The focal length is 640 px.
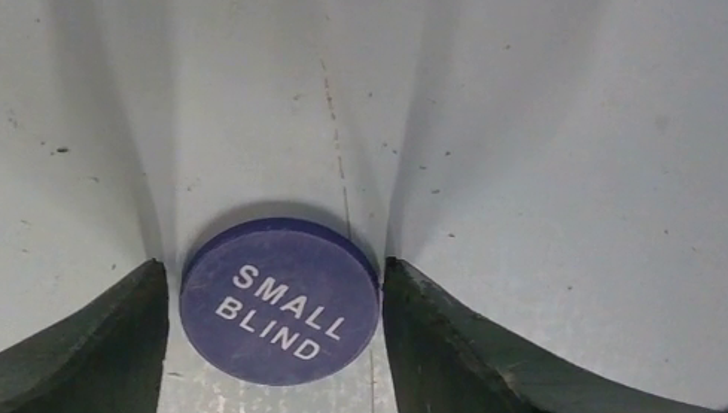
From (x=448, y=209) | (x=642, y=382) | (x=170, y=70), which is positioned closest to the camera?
(x=170, y=70)

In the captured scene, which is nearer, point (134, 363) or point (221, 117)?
point (134, 363)

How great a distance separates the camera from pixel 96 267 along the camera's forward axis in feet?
0.469

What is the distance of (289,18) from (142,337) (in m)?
0.066

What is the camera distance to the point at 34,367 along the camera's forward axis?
0.259 feet

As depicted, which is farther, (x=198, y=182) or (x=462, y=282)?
(x=462, y=282)

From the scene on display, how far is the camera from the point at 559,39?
0.424 feet

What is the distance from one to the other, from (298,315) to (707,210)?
95mm

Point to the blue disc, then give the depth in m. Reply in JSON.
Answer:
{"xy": [280, 301], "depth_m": 0.147}

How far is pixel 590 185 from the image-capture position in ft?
0.481

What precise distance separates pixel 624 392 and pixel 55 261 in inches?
4.69

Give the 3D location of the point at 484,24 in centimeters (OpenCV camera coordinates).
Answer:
(2.2, -3.5, 12.6)

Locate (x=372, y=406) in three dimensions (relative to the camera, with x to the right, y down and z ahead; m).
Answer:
(0.002, 0.053, 0.174)

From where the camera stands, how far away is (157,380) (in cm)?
12.7

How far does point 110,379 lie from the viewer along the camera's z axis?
0.092m

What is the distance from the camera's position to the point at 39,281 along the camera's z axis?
5.64 inches

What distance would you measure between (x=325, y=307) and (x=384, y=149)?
0.040m

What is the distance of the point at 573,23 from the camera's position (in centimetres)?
12.8
